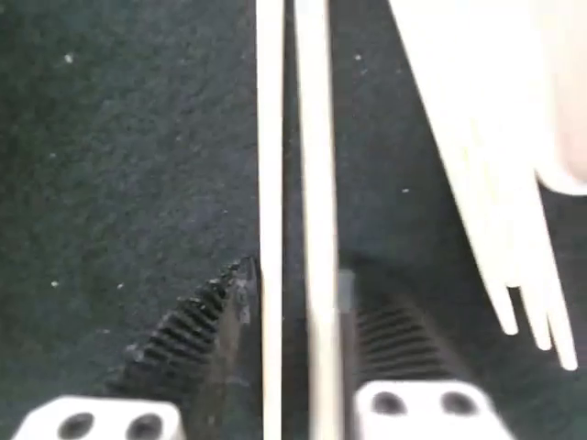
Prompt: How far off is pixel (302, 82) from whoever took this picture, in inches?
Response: 4.2

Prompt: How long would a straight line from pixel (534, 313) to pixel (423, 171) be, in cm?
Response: 6.2

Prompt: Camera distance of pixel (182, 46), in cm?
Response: 10.1

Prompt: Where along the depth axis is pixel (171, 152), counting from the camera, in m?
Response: 0.109

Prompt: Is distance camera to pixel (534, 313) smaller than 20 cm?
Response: yes

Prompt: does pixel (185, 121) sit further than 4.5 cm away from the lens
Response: yes

